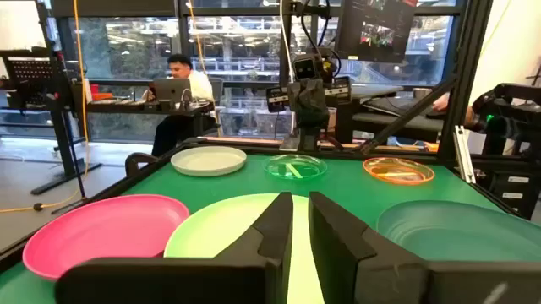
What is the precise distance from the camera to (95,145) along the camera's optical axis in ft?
10.80

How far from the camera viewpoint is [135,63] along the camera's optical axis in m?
3.20

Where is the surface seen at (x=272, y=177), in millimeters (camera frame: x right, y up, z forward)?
(-1, -52, 616)

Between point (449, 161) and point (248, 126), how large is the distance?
2.78 m

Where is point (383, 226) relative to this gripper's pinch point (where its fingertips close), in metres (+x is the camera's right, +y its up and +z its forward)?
(0.160, -0.092, 0.310)

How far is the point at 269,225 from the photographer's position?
0.07 meters

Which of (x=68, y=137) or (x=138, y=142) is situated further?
(x=138, y=142)

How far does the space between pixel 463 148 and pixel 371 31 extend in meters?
0.61

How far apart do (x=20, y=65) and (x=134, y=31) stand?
59.98 inches

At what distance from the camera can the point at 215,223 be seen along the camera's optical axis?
41.4cm

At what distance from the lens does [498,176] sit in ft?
2.20

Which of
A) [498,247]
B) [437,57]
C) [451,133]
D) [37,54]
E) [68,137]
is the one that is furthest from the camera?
[437,57]

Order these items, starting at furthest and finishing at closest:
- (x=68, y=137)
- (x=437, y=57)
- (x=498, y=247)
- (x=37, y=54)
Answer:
(x=437, y=57), (x=68, y=137), (x=37, y=54), (x=498, y=247)

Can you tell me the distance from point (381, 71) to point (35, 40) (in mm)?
3296

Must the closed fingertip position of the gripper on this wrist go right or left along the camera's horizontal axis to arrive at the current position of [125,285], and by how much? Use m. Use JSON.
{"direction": "left", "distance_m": 0.029}

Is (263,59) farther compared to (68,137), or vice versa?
(263,59)

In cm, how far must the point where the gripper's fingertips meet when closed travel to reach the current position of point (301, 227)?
33.0

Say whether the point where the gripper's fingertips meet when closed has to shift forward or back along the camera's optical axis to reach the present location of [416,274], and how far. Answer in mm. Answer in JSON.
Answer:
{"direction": "back", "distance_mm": 71}

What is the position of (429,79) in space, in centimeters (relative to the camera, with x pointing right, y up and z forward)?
(181.1, 86.7, 313.6)

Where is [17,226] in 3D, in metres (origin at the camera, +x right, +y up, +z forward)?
(-1.619, -0.456, 1.716)

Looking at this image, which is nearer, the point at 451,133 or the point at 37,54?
the point at 451,133

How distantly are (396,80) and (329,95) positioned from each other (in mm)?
3000

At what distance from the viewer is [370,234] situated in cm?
7.0

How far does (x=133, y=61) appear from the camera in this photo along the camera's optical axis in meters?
3.19

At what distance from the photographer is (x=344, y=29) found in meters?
0.93

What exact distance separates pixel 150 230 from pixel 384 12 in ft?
3.69

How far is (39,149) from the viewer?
309.0cm
